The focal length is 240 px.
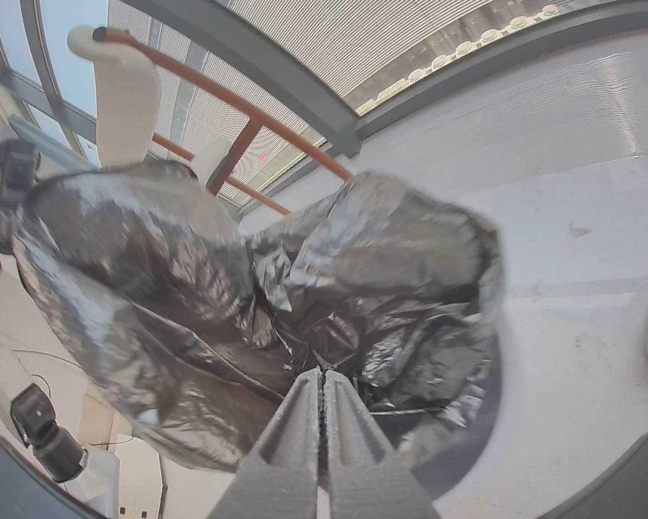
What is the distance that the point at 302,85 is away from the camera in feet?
2.130

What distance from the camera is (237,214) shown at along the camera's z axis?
6.137 ft

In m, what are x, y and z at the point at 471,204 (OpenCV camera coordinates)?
(0.267, -0.098, 0.382)

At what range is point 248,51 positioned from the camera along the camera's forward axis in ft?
1.781

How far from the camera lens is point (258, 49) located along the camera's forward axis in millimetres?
555

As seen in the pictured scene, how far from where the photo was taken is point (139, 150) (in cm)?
47.4

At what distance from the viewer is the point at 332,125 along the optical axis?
0.722 metres

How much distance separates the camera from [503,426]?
23.5cm

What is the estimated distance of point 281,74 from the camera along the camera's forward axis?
1.989 feet

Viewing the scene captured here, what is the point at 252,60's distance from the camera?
0.555 meters

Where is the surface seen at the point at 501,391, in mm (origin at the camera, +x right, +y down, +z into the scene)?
(245, 184, 256)
